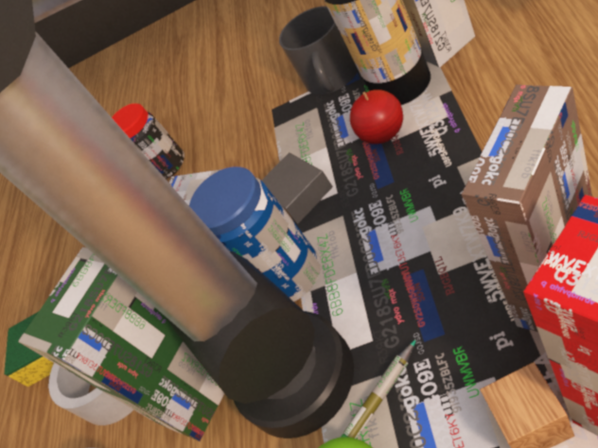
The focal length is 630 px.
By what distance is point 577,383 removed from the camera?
38.4 cm

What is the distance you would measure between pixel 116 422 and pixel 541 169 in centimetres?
49.4

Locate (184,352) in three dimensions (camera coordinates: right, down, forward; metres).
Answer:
(-0.102, 0.115, 0.569)

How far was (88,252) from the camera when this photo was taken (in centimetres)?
53.6

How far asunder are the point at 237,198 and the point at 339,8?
0.247m

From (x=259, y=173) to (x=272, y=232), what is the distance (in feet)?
0.753

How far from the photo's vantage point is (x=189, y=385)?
57.8 cm

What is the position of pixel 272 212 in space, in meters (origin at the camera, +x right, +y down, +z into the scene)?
(-0.023, -0.011, 0.575)

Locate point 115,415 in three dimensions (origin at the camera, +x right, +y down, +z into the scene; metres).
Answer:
(-0.186, 0.195, 0.651)

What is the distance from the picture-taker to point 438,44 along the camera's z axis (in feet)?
2.426

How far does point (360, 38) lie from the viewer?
682 mm

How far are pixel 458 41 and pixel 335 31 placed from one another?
0.149 meters

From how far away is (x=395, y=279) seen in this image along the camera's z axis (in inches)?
23.83

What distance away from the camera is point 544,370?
1.609 ft

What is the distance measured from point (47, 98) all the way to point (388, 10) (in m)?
0.437

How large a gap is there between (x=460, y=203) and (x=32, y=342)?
404 millimetres

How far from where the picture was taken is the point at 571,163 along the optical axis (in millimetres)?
433

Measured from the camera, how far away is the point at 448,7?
71.9 cm
